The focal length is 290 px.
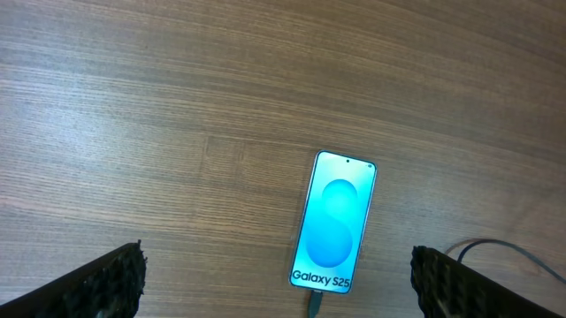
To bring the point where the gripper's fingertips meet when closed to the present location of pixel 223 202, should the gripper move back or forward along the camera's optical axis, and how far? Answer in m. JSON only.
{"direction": "forward", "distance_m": 0.200}

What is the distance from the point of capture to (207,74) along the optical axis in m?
0.29

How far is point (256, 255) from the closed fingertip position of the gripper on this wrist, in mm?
217

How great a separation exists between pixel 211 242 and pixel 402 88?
275 millimetres

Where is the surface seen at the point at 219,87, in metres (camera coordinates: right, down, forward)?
(-0.066, -0.075, 0.297)

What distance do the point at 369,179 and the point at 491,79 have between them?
21.4cm

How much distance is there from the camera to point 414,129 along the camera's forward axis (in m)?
0.34

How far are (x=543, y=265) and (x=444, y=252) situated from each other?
14.9 cm

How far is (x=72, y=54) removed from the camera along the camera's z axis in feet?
0.89

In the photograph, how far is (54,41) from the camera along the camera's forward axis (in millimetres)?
269

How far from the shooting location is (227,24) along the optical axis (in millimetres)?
300

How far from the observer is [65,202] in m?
0.27

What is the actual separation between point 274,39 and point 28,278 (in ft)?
1.09

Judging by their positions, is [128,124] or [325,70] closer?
[128,124]

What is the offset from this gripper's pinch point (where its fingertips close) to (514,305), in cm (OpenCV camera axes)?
(5.0, -0.3, -3.5)

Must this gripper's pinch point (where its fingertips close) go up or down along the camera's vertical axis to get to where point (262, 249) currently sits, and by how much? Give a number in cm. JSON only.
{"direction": "down", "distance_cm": 6.0}

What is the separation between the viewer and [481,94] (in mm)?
356

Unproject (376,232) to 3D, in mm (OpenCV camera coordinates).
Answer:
(105, 83, 326)

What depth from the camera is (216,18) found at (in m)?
0.30

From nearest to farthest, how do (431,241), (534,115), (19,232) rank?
(19,232) < (431,241) < (534,115)

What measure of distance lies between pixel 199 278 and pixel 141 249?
6.4 cm

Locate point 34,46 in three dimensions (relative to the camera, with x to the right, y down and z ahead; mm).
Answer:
(-234, -107, 266)

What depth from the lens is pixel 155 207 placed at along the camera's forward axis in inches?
11.13

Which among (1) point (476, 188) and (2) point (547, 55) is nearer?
(1) point (476, 188)

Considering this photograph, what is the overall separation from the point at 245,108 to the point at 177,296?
0.20 metres

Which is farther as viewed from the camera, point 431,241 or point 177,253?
point 431,241

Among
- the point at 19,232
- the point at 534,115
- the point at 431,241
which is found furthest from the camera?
the point at 534,115
